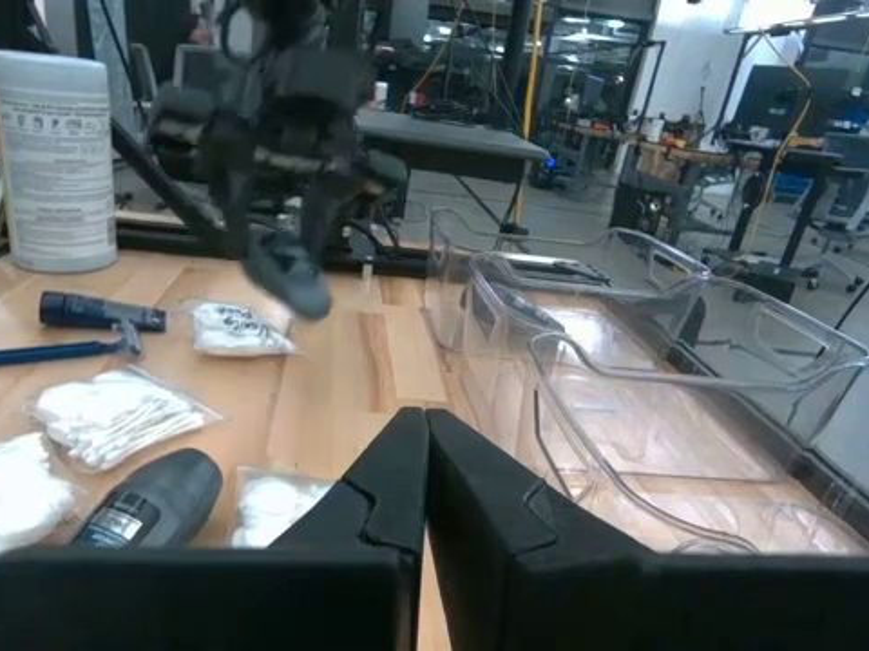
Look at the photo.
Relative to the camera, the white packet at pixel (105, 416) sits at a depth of 36.2 cm.
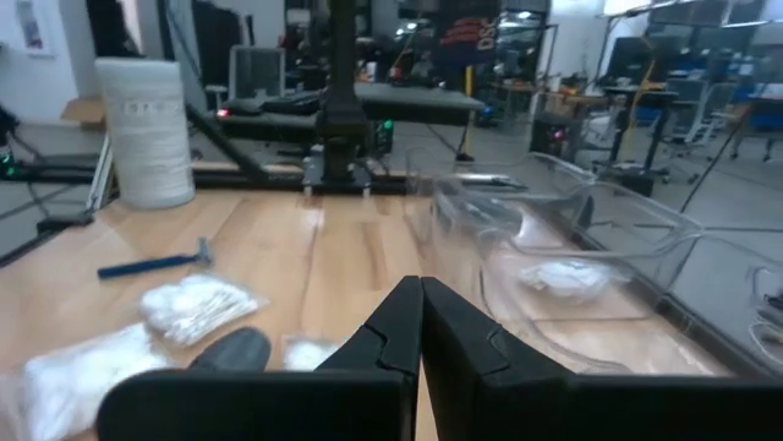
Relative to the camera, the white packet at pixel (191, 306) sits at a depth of 35.6 cm.
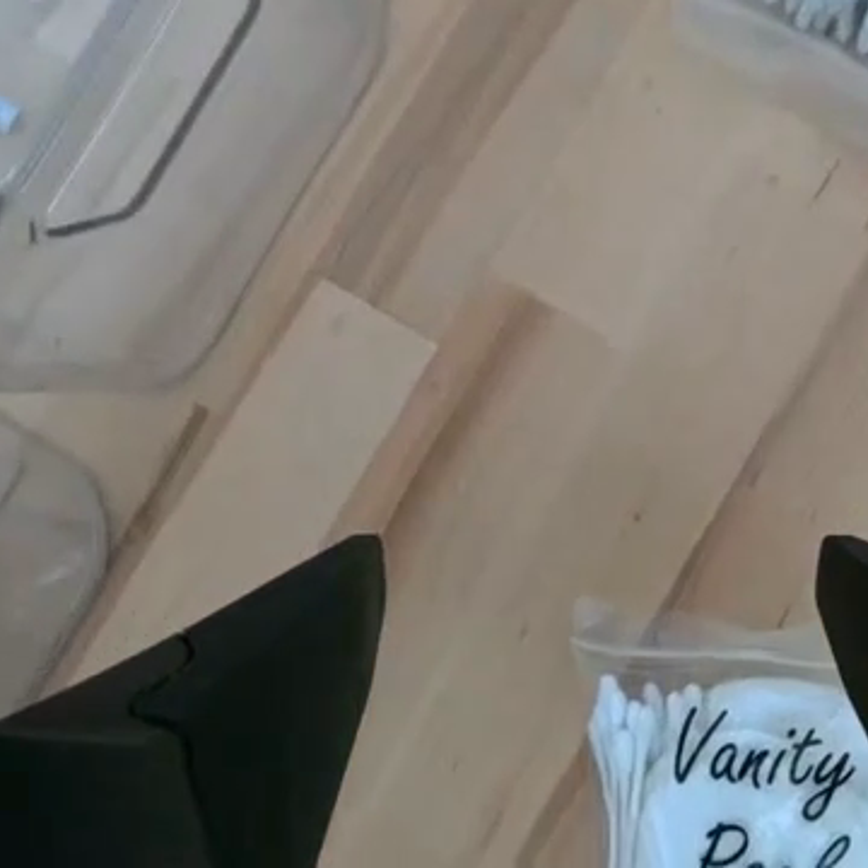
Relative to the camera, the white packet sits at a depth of 19.0 cm.
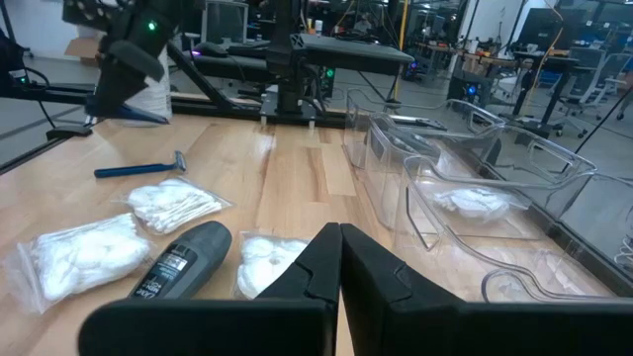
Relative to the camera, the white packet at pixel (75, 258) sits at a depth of 26.4 cm.
